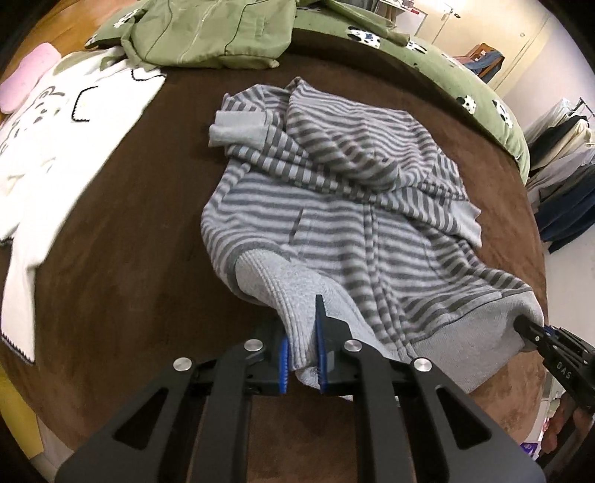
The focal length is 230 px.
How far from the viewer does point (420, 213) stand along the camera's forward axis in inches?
12.12

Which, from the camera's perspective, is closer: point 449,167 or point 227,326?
point 227,326

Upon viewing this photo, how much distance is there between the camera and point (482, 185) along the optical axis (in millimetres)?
434

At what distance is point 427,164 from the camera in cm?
32.8

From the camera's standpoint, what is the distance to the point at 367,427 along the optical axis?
44mm

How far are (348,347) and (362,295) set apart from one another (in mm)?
187

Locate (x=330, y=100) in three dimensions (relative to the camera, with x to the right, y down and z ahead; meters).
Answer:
(0.059, -0.271, 0.360)

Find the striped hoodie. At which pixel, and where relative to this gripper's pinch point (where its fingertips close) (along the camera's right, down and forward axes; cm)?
[335,208], offset (4.9, -8.5, 16.8)

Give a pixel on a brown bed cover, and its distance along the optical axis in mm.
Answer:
(130, 260), 226 mm

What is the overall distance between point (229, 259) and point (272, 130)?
225 mm

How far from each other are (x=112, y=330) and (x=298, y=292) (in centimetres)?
24.7

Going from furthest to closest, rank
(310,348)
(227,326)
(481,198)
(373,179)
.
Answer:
1. (481,198)
2. (373,179)
3. (227,326)
4. (310,348)

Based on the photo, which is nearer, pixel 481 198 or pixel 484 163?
pixel 481 198

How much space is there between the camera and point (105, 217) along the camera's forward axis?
0.236 metres

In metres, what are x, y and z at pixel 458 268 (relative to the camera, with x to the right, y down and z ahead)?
(0.239, 0.034, 0.280)

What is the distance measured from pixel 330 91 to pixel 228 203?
37.4 centimetres

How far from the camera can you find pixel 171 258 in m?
0.240

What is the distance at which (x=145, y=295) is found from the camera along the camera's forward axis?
21.7cm

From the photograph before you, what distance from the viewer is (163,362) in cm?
19.3
